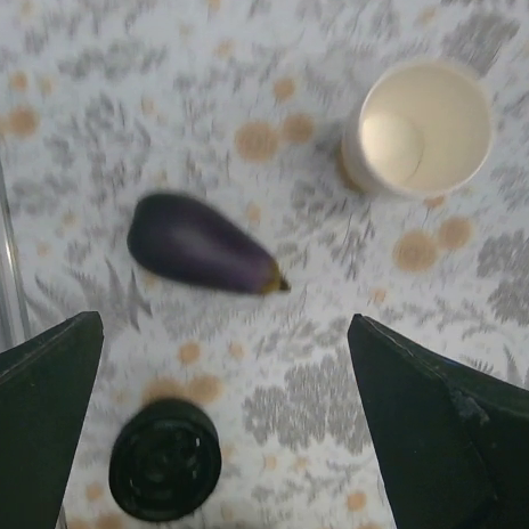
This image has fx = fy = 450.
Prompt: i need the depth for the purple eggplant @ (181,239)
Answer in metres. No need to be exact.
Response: 0.36

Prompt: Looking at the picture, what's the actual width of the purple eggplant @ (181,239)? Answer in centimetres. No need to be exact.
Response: 6

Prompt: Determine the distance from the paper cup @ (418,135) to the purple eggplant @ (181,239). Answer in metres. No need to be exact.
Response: 0.21

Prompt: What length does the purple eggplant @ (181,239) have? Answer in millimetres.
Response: 128

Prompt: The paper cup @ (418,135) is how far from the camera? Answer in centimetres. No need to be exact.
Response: 36

